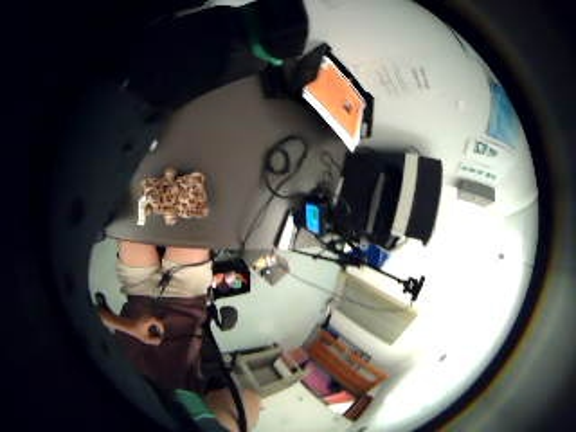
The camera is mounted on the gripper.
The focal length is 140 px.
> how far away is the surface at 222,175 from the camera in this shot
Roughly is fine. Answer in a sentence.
In this image, the depth of the surface at 222,175 is roughly 32cm.
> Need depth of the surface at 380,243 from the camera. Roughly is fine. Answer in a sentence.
The surface at 380,243 sits 74cm from the camera.
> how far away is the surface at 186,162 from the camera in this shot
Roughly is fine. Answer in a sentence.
The surface at 186,162 sits 26cm from the camera.
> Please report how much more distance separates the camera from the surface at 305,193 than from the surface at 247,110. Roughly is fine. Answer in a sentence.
The front-to-back separation from the surface at 247,110 back to the surface at 305,193 is 19cm.
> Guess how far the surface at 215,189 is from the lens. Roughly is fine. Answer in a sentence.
In this image, the depth of the surface at 215,189 is roughly 32cm.
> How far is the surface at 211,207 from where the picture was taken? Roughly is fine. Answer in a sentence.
The distance from the camera to the surface at 211,207 is 32cm.
